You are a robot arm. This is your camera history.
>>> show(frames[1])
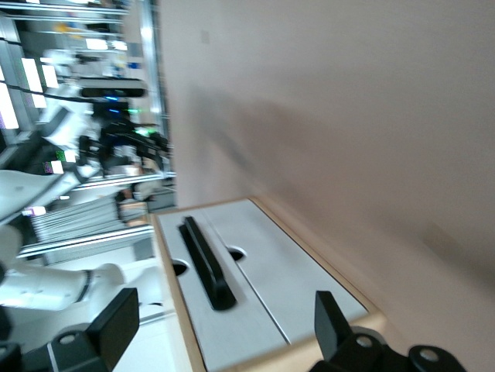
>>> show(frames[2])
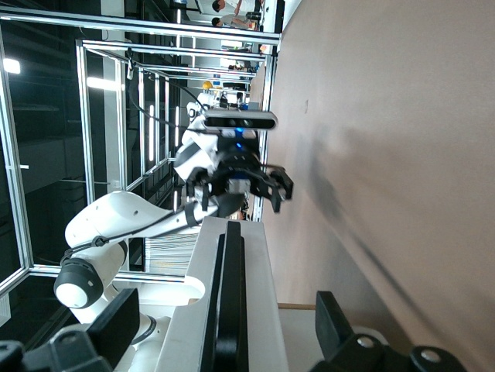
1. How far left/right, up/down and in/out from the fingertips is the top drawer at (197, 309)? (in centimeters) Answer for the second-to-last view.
4.4 left, 9.0 down, 14.8 forward
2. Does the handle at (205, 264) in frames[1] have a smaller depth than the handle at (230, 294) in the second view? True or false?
false
